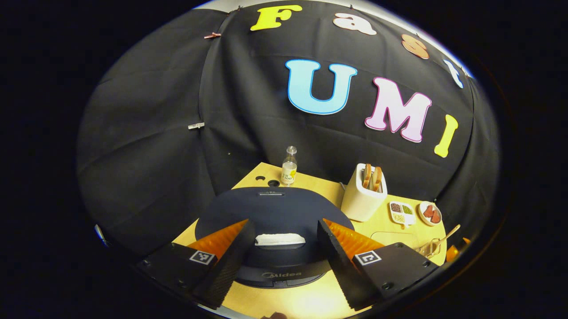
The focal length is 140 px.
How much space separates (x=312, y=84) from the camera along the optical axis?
542mm

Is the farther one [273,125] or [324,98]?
[273,125]

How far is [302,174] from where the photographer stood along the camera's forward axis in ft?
2.435

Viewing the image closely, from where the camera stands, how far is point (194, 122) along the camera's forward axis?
2.238 feet

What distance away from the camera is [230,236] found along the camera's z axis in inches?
4.20

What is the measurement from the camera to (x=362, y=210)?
1.381 ft

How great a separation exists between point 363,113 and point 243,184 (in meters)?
0.659

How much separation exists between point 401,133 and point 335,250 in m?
0.714

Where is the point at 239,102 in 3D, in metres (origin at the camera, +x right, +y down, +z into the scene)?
(-0.244, -0.362, 0.666)

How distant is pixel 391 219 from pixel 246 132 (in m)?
0.889

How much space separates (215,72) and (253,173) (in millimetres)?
711

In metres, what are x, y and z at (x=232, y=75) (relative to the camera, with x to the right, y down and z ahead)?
(-0.292, -0.542, 0.596)

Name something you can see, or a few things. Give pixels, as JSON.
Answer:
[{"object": "cooker", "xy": [270, 212]}]

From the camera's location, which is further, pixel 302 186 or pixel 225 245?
pixel 302 186

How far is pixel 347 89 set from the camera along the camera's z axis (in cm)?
50.6

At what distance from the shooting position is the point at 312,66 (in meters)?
0.492

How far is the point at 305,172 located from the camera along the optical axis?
0.762 metres

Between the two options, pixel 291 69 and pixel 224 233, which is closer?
pixel 224 233
